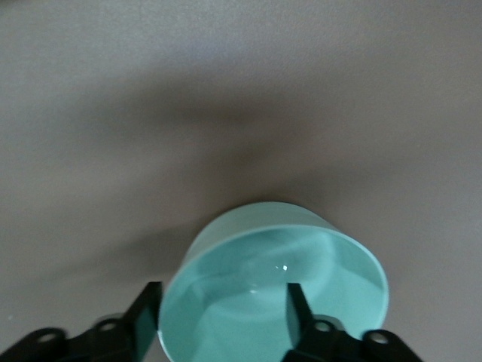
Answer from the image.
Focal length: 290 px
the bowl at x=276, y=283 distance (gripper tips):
0.05 m.
